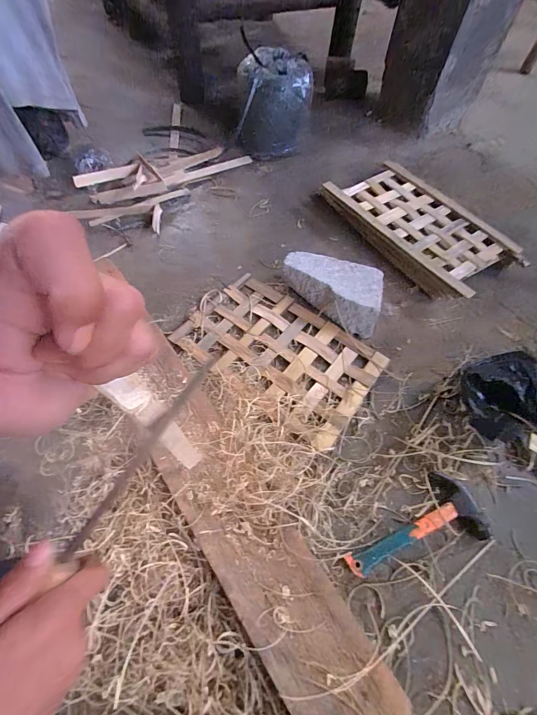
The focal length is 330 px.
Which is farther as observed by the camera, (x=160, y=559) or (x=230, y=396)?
(x=230, y=396)

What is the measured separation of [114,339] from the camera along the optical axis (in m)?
0.132

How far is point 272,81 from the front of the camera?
81.6cm

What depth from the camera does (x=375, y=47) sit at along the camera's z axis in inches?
40.69

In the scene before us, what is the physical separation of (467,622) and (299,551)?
241mm

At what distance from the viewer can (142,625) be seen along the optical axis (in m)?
0.408

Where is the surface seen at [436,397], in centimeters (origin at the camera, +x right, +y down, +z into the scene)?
(29.7, 7.2, 58.6)

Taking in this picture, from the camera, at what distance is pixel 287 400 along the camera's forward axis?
0.560 m

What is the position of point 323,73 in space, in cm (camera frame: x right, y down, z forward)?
(17.4, -89.9, 107.3)

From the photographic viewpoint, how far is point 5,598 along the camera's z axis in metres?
0.190

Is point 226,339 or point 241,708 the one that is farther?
point 226,339

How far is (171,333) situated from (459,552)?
1.912ft

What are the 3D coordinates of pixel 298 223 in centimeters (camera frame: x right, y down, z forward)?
(7.1, -32.5, 81.7)

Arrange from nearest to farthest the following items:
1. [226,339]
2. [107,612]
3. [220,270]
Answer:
[107,612], [226,339], [220,270]

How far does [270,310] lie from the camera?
67.0 centimetres

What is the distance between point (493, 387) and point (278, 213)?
0.611m

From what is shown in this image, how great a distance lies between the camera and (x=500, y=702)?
0.388 m

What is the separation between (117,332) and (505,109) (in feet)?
6.037

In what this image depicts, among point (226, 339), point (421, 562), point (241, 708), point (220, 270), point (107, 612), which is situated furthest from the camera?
point (220, 270)

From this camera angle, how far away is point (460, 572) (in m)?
0.453

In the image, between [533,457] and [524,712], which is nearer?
[524,712]

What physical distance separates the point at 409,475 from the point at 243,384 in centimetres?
30.5

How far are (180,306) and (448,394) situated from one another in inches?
20.96
